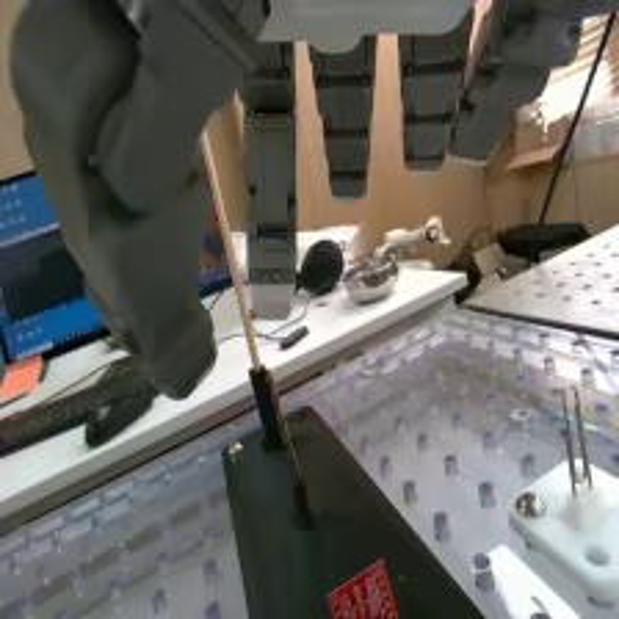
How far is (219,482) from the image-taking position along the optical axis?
25.1 centimetres

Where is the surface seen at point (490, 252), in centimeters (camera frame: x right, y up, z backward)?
(116.6, 27.5, -248.6)

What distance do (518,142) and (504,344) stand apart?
3006 millimetres

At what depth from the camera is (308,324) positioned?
0.77 m

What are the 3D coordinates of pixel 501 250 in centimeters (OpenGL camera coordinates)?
(124.7, 29.0, -250.1)

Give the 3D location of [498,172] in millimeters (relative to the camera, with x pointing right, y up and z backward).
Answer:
(1468, 809, -2984)

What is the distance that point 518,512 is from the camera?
145 millimetres

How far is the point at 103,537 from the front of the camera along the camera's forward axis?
9.35 inches

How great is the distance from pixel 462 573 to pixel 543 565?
2.8cm

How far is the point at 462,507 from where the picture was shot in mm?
169

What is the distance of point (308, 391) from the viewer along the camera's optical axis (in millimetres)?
329

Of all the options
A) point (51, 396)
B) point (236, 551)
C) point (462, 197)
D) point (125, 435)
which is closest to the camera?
point (236, 551)

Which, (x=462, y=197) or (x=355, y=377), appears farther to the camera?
(x=462, y=197)

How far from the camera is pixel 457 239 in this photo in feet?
10.09

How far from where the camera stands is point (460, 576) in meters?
0.14

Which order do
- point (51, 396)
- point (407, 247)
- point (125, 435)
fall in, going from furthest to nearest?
point (407, 247)
point (51, 396)
point (125, 435)

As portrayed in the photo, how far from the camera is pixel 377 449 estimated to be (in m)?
0.23

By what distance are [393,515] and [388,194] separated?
279.9 centimetres

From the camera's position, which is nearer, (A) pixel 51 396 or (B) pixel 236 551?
(B) pixel 236 551

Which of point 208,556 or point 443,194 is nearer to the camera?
point 208,556

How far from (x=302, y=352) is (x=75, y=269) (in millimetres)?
593

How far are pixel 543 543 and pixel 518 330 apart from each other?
0.19 metres

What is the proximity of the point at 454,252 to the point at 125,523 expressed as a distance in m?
3.13
